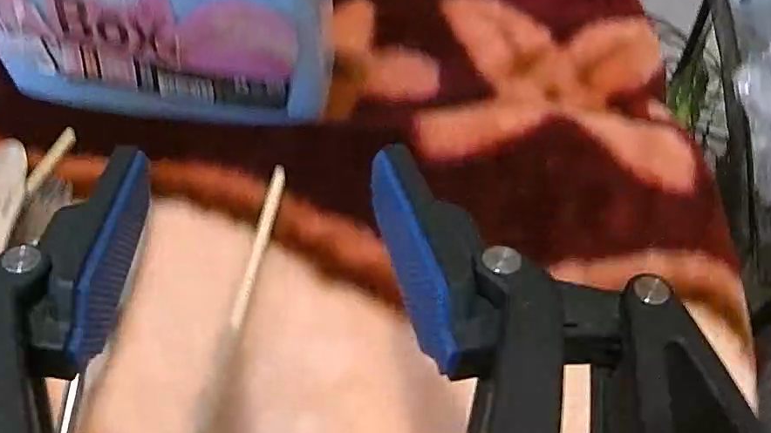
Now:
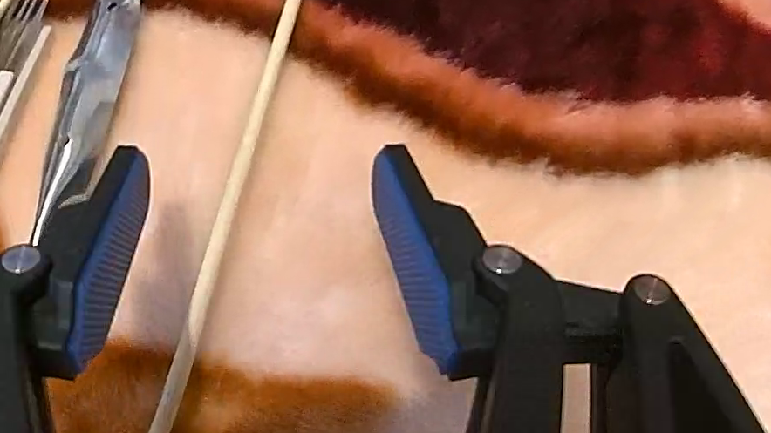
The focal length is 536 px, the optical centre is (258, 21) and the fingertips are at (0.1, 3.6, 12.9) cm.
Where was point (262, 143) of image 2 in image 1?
[251, 305]
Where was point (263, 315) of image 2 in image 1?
out of view
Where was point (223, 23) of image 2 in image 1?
[217, 211]
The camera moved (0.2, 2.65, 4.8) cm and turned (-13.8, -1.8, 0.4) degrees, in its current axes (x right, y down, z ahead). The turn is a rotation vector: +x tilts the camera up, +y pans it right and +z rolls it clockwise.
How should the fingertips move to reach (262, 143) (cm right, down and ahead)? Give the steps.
In image 1: (251, 305)
Lens distortion: too large to triangulate
Depth by eye ~ 14.6 cm
Right of the camera = (x - centre x) * depth / focal length = (262 - 258) * 14.6 / 536 = 0.1 cm
Down from the camera = (y - centre y) * depth / focal length = (143 - 21) * 14.6 / 536 = 3.3 cm
Offset = (right, down, depth) - fingertips = (0.1, 3.3, 14.6) - (0.1, 3.6, 12.9) = (0.0, -0.3, 1.7) cm
Is that point where the fingertips would close? no
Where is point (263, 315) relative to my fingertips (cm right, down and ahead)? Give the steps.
In image 1: out of view, so can't triangulate
Depth by eye ~ 11.7 cm
Right of the camera ~ 0.1 cm
Down from the camera ~ 7.2 cm
Offset = (right, down, depth) - fingertips = (0.1, 7.2, 11.7) - (0.1, 3.6, 12.9) = (0.0, 3.6, -1.2) cm
Is that point where the fingertips would close? no
